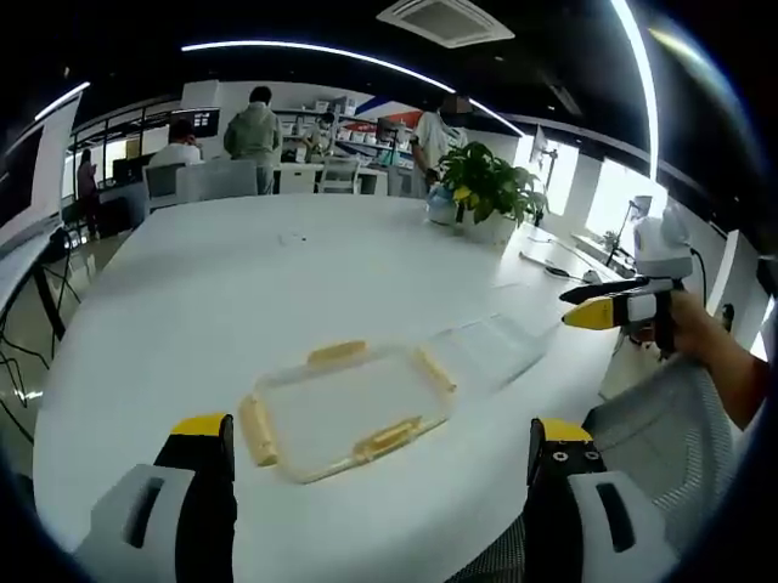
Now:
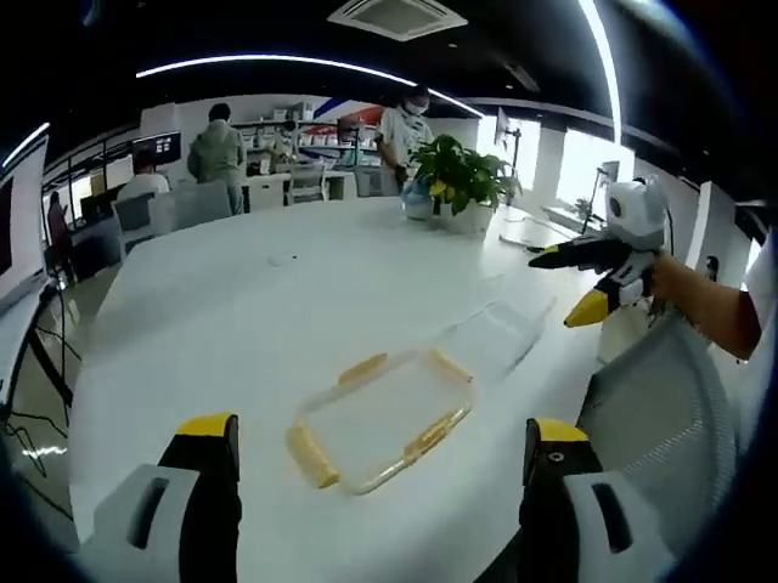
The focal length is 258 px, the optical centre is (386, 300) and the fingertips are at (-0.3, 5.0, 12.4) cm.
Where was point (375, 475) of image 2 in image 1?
[322, 466]
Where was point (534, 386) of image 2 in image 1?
[528, 405]
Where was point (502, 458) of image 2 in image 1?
[481, 477]
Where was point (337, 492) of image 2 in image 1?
[276, 475]
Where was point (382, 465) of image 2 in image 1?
[332, 458]
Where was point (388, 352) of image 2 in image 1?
[367, 341]
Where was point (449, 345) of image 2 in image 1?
[437, 348]
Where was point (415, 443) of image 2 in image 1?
[367, 443]
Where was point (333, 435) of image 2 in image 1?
[287, 415]
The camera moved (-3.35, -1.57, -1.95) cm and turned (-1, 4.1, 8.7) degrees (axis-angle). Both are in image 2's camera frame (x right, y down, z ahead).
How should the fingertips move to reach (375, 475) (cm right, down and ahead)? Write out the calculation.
Match in image 1: (322, 466)
Lens distortion: too large to triangulate
Depth by eye ≈ 18.3 cm
Right of the camera ≈ -1.0 cm
Down from the camera ≈ 15.0 cm
From the fingertips = (right, down, depth) - fingertips = (-1.0, 15.0, 18.3) - (-0.3, 5.0, 12.4) = (-0.7, 10.0, 5.9) cm
Between the fingers? no
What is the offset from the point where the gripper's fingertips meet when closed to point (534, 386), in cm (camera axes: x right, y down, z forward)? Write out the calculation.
Match in image 1: (528, 405)
Lens distortion: too large to triangulate
Depth by eye ≈ 27.7 cm
Right of the camera ≈ 19.0 cm
Down from the camera ≈ 11.1 cm
From the fingertips = (right, down, depth) - fingertips = (19.0, 11.1, 27.7) - (-0.3, 5.0, 12.4) = (19.3, 6.1, 15.3) cm
Between the fingers? no
